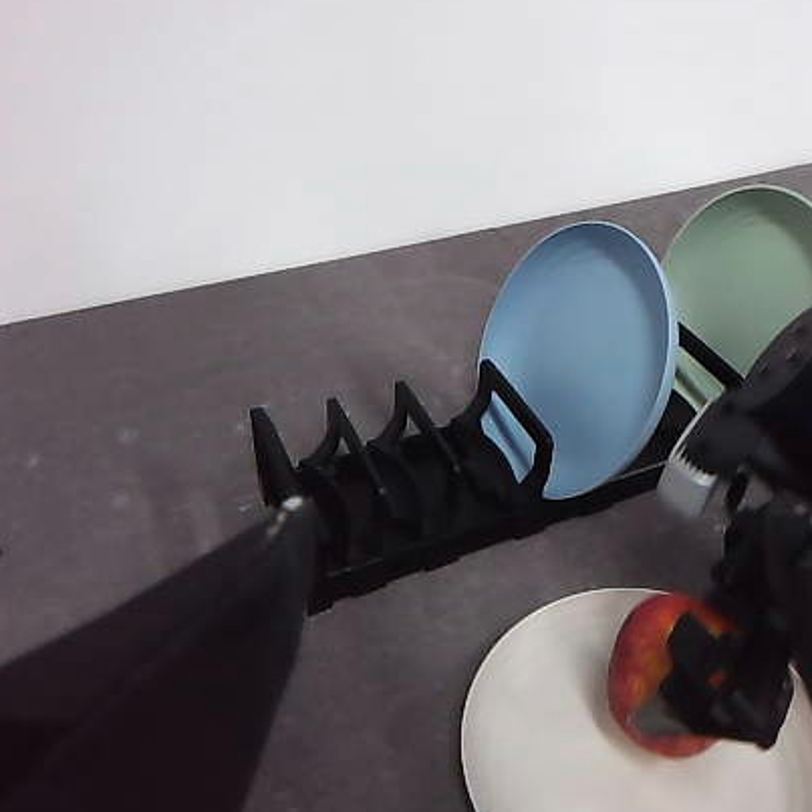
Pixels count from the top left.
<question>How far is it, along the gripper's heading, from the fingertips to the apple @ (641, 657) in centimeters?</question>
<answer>27.9cm</answer>
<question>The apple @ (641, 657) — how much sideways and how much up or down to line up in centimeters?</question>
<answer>5.2cm right, 25.3cm down</answer>
